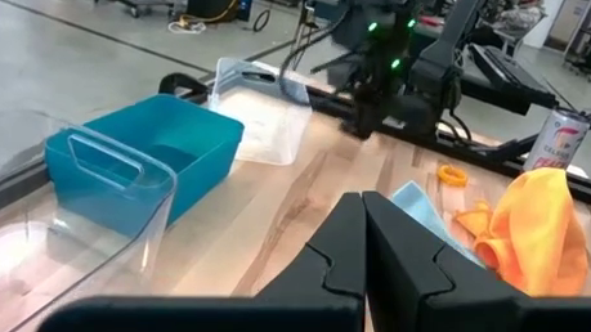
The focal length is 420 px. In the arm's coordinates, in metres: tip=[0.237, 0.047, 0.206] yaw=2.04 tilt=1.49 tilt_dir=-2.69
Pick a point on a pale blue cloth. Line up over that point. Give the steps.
Pale blue cloth: pixel (411, 200)
Where the gripper would land: below the picture
Error right in the picture ≈ 0.108 m
Error up in the picture ≈ 0.247 m
Picture right, in the arm's axes = (cos(yaw), sin(yaw)) = (cos(2.04), sin(2.04)) = (-0.452, 0.892)
Picture up, in the arm's axes = (-sin(yaw), cos(yaw)) = (-0.892, -0.452)
Move = error right × picture right + error up × picture up = 0.108 × (-0.452, 0.892) + 0.247 × (-0.892, -0.452) = (-0.269, -0.015) m
Target = tip + move = (0.237, 0.047) + (-0.269, -0.015) = (-0.032, 0.032) m
Distance to move = √((-0.269)² + (-0.015)²) = 0.269 m
Lined up before moving (within 0.02 m)? 0.269 ≥ 0.02, so no
